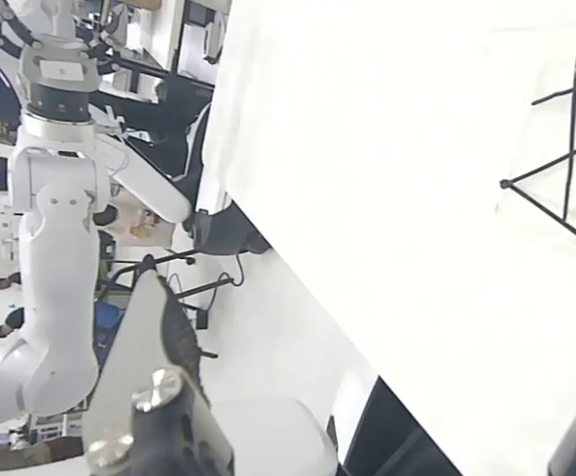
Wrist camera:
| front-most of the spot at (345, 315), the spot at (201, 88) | The spot at (345, 315). |
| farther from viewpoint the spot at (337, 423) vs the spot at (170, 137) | The spot at (170, 137). |
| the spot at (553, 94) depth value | 19.6 cm. |
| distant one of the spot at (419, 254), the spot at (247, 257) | The spot at (247, 257). |
